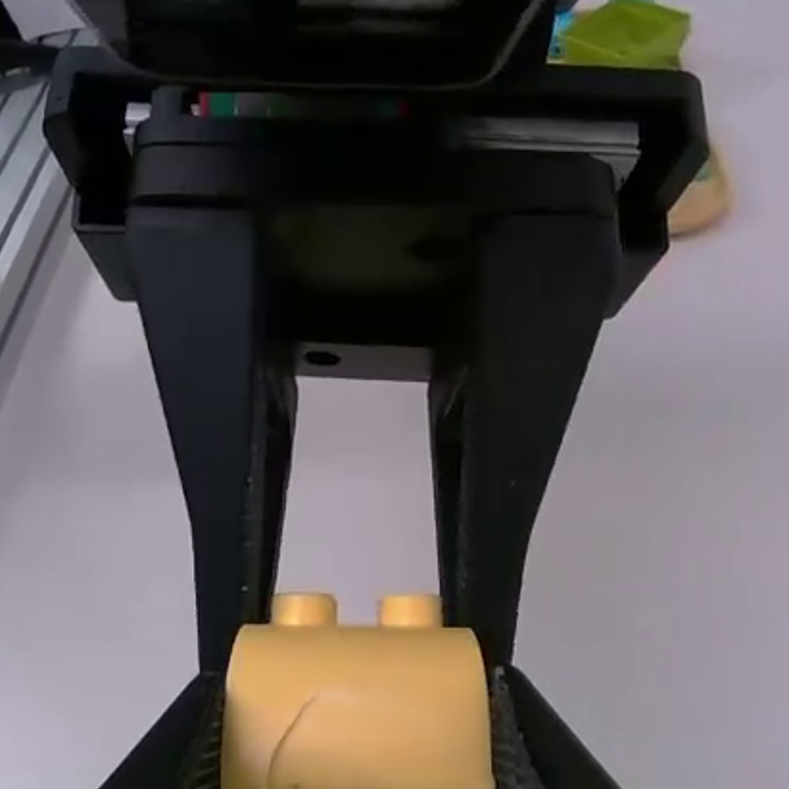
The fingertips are 23cm off the table.
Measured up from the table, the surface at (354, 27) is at 29cm.
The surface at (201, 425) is 25cm above the table.
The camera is 32cm above the table.
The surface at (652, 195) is 24cm above the table.
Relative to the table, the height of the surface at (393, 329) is 22cm.
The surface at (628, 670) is 0cm above the table.
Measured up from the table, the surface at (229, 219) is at 26cm.
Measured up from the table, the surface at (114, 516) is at 0cm.
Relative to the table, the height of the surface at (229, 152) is 27cm.
